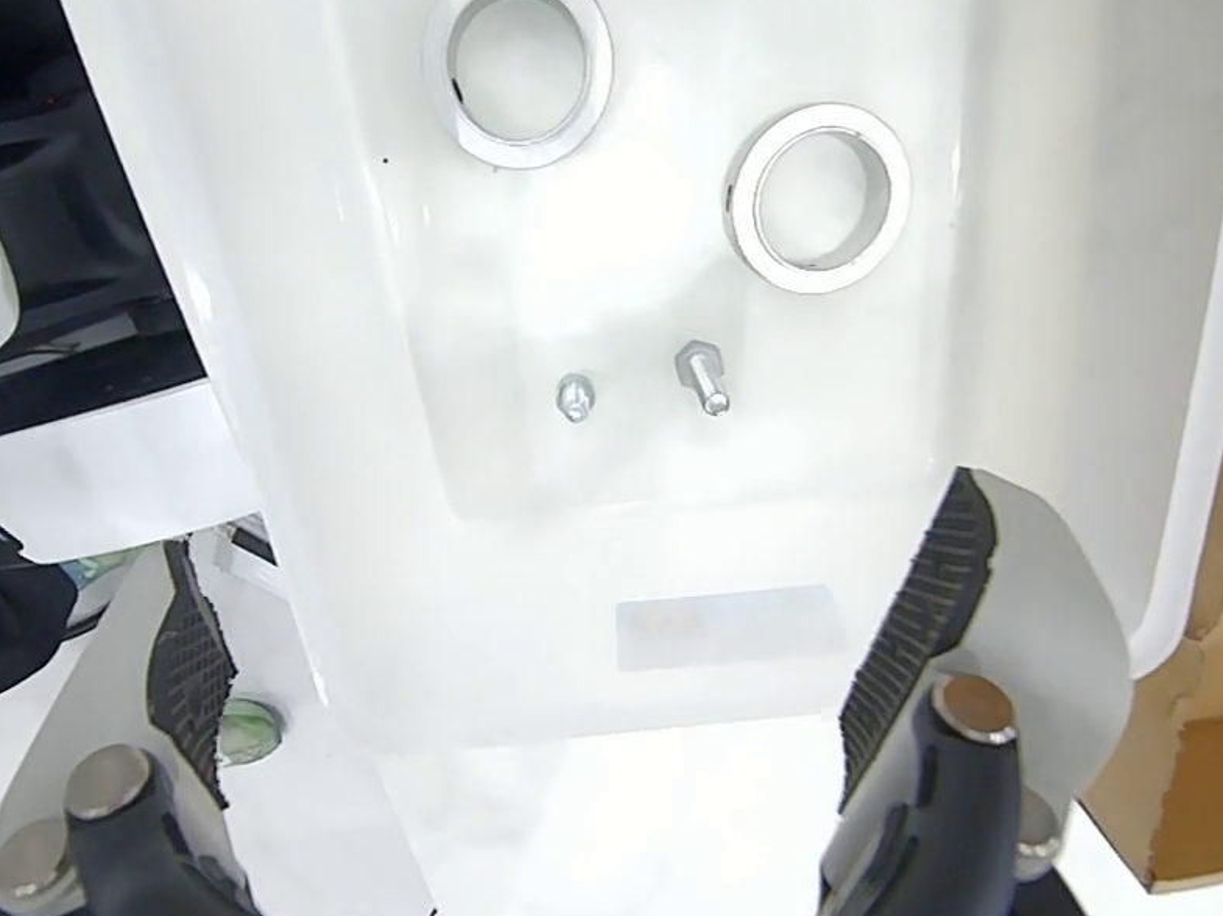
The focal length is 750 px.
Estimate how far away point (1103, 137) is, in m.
0.203
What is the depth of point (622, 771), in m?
0.311
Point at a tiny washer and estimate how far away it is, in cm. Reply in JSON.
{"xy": [888, 183], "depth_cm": 20.3}
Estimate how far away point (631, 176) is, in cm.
21.4
